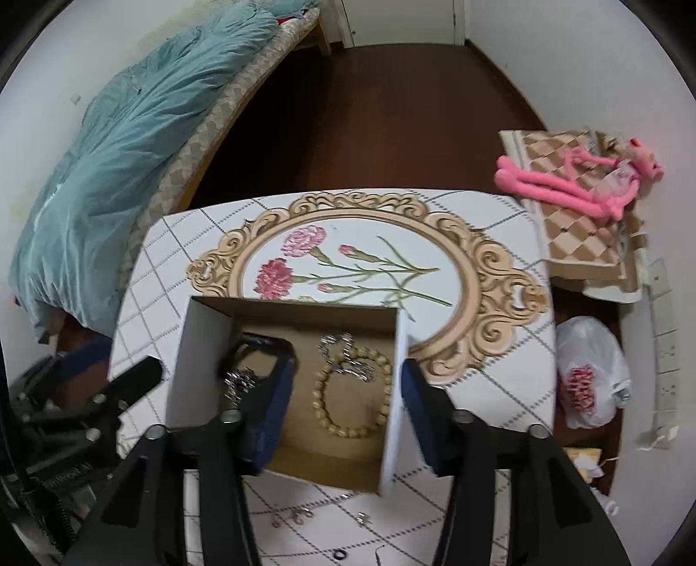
<question>From this vantage point, how far off is the spot at pixel (188, 117)?
Options: 13 cm | 43 cm | 7 cm | 24 cm</question>
<answer>43 cm</answer>
<question>Which is closer: the spot at pixel (229, 239), the spot at pixel (500, 481)?
Options: the spot at pixel (500, 481) | the spot at pixel (229, 239)</question>
<answer>the spot at pixel (500, 481)</answer>
<question>How far from the spot at pixel (282, 203) is the spot at pixel (232, 301)?
Options: 16 cm | 35 cm | 8 cm | 73 cm</question>
<answer>16 cm</answer>
